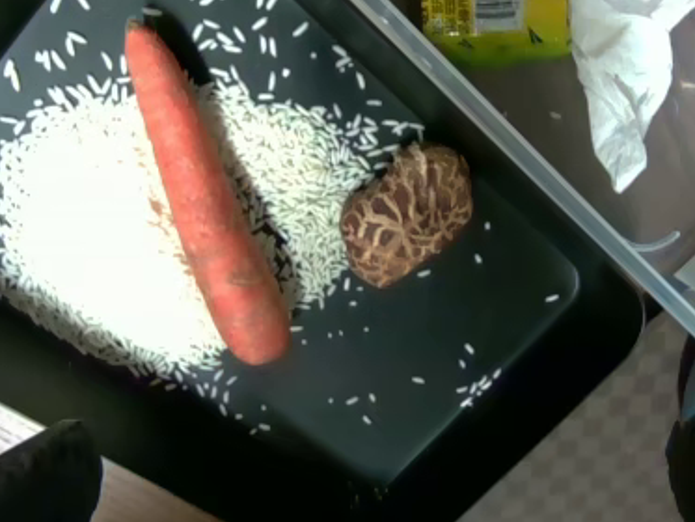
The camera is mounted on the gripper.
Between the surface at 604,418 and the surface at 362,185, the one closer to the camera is the surface at 362,185.
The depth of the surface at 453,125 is 237 mm.
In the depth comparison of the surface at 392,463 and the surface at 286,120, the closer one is the surface at 286,120.
